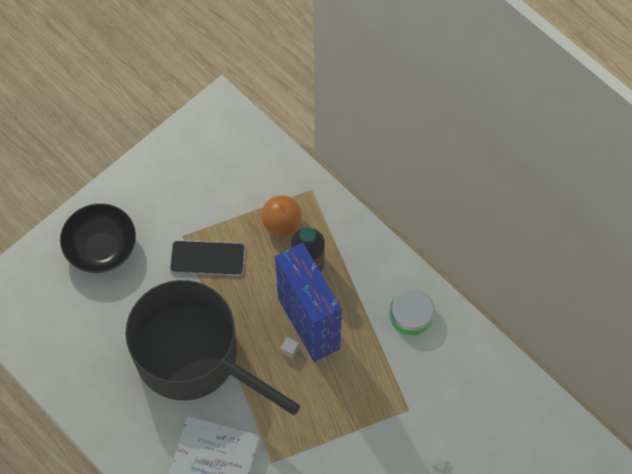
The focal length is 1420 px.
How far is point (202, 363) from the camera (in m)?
2.686
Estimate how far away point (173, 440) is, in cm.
263.0
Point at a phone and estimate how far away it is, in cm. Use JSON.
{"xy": [207, 258], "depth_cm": 277.0}
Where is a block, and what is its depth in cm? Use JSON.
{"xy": [289, 347], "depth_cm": 267.5}
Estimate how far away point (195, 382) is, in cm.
257.1
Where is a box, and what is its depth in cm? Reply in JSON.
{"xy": [308, 302], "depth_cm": 251.7}
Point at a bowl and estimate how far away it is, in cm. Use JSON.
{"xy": [98, 238], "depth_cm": 279.4}
